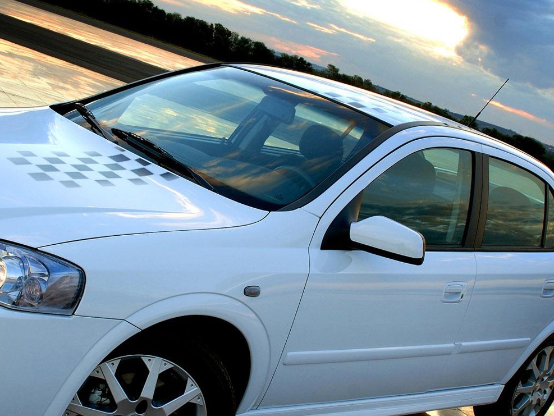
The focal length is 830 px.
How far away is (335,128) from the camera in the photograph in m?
3.87

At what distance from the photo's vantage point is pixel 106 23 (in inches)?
1628

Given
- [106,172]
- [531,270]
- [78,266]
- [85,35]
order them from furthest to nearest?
[85,35] > [531,270] > [106,172] > [78,266]

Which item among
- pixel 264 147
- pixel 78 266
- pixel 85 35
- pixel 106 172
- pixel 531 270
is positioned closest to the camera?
pixel 78 266

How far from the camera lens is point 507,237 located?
4.46 metres

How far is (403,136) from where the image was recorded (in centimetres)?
384

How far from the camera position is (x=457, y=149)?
4.17m

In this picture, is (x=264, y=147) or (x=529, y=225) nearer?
(x=264, y=147)

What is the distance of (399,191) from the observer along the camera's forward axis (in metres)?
3.78

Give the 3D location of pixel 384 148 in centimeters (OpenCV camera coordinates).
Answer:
(47, -26, 372)

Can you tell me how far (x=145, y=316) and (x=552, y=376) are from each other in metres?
3.43

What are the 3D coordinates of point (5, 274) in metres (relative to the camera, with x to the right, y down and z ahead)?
(-0.84, 0.21, 2.52)

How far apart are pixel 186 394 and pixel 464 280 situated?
1.64 meters

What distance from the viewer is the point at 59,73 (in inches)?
589

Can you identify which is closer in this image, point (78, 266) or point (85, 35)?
point (78, 266)

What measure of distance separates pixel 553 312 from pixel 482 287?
0.92 m

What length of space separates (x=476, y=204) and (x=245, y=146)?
48.1 inches

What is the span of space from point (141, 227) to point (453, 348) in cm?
200

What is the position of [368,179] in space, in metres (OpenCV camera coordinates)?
(0.38, -0.12, 3.58)

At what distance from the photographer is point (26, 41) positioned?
19.1m

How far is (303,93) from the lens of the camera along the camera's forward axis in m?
4.20

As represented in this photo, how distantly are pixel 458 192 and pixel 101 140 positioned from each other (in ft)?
5.73

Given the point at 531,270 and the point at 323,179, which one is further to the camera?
the point at 531,270
